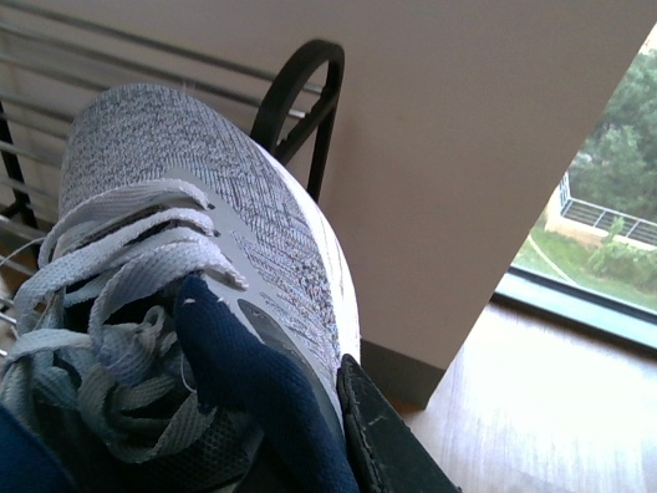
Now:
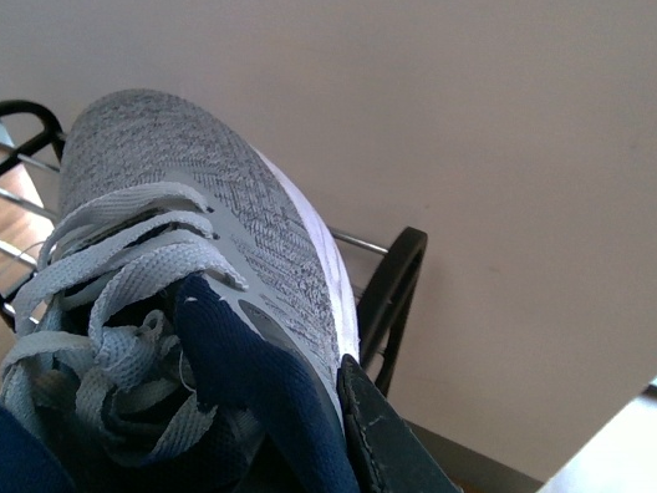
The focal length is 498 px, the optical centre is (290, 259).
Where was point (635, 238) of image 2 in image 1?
[483, 197]
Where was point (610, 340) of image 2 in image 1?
[469, 292]
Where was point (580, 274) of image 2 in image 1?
[444, 232]
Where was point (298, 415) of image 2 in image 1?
on the gripper
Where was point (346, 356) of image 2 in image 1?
on the gripper
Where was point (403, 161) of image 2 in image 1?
hidden
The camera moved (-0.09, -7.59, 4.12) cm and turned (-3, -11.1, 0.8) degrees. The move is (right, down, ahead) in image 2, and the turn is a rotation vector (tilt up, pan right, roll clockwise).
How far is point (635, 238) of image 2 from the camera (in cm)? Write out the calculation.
Match in image 1: (483, 197)
Lens distortion: small
With the camera's turn undone = (483, 197) rotated by (3, 11.1, -0.8) degrees = (606, 159)
Disparity in y = 159 - 238 = -79 px
Pixels from centre = 159 - 259 = -100 px
Depth = (focal length * move down - pixels from centre * move ahead) / disparity = (498 * (-7.59) - (-100) * 4.12) / (-79) = (-3779.82 - (-412)) / (-79) = -3367.82 / (-79) = 42.6 cm
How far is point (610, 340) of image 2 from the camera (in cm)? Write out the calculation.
Match in image 1: (469, 292)
Lens distortion: small
With the camera's turn undone = (469, 292) rotated by (3, 11.1, -0.8) degrees = (587, 264)
Disparity in y = 264 - 340 = -76 px
Pixels from centre = 264 - 259 = 5 px
Depth = (focal length * move down - pixels from centre * move ahead) / disparity = (498 * (-7.59) - 5 * 4.12) / (-76) = (-3779.82 - 20.6) / (-76) = -3800.42 / (-76) = 50.0 cm
